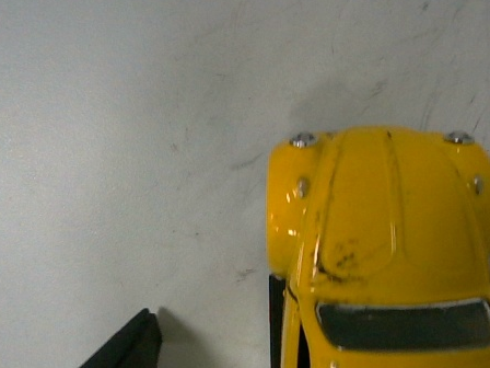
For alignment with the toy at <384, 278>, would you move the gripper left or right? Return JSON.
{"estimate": "right"}
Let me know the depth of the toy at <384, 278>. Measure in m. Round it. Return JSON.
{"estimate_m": 0.07}
